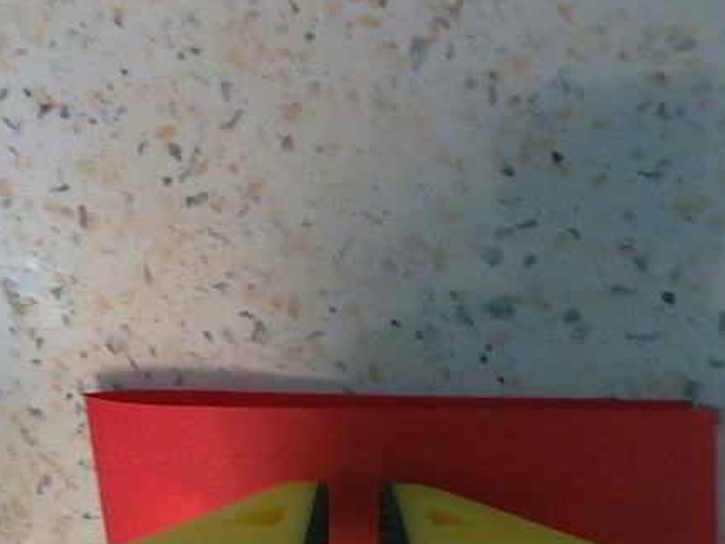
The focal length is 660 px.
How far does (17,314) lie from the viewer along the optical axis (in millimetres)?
116

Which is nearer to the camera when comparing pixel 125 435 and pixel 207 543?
pixel 207 543

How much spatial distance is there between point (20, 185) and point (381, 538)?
0.272 ft

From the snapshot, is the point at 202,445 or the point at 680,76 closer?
the point at 680,76

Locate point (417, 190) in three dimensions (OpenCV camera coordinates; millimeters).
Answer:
(7, -11, 90)

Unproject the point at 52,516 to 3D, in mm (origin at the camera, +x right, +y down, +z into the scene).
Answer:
(-58, 46, 121)

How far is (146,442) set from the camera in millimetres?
105

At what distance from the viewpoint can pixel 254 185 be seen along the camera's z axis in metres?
0.098

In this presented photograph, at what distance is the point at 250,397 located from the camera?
0.334 feet

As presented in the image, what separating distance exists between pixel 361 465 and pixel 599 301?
1.58 inches

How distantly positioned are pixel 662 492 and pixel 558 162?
0.044 meters

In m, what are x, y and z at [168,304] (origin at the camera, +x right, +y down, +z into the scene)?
(-0.031, 0.005, 0.106)

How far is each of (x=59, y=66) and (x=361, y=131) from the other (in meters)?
0.053

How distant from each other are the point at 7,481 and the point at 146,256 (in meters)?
0.057

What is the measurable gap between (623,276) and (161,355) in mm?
72

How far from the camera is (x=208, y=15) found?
95mm

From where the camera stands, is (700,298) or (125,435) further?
(125,435)

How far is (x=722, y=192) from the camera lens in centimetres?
7.9

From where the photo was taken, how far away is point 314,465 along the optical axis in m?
0.097

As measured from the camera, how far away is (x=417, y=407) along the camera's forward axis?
91 millimetres

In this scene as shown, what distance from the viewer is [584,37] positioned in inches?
3.18
